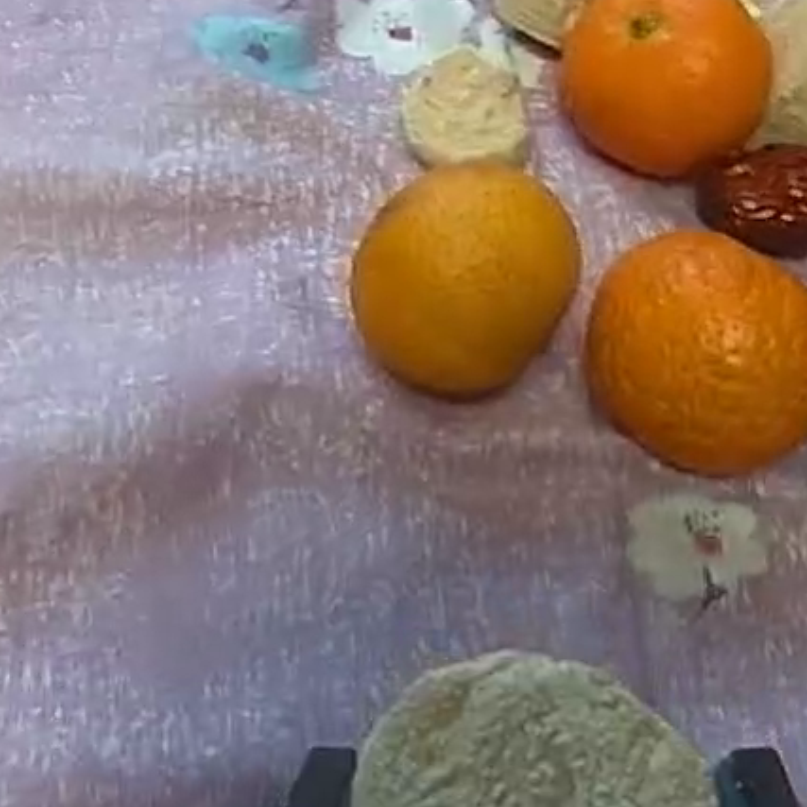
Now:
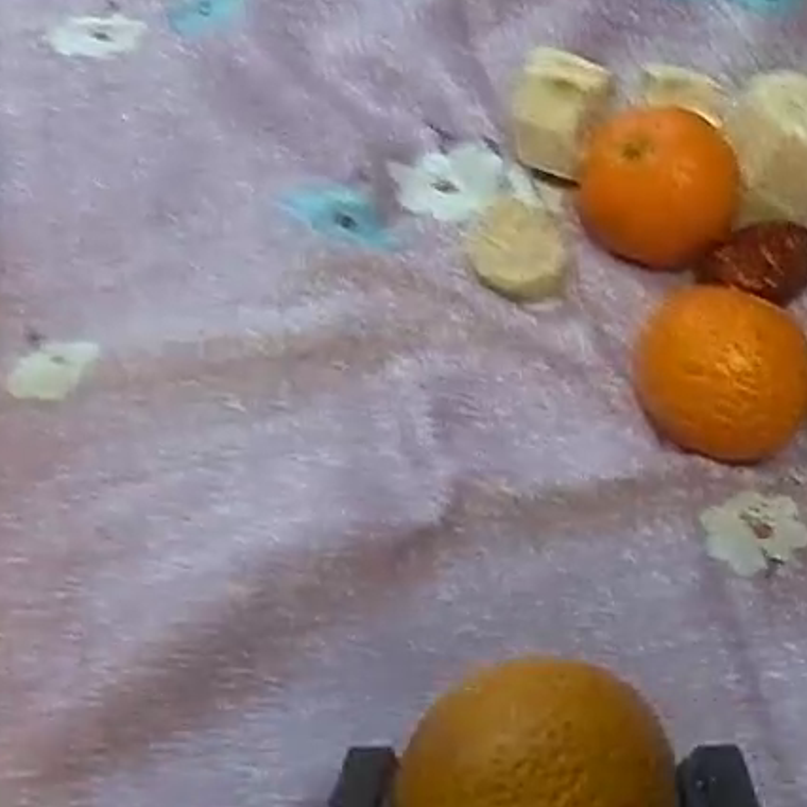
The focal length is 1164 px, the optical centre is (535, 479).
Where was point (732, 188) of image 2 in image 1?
[760, 92]
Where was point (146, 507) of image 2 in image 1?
out of view
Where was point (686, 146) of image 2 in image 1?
[710, 27]
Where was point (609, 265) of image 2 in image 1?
[581, 160]
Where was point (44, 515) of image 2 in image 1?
out of view
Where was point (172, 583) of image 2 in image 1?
out of view
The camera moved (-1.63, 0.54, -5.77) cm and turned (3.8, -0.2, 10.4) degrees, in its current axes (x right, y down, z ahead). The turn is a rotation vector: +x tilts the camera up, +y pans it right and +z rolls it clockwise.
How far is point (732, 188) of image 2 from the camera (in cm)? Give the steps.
Same point in image 1: (760, 92)
Lens distortion: too large to triangulate
Estimated depth ≈ 24.5 cm
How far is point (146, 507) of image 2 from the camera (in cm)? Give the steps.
Same point in image 1: out of view, so can't triangulate
Estimated depth ≈ 20.2 cm
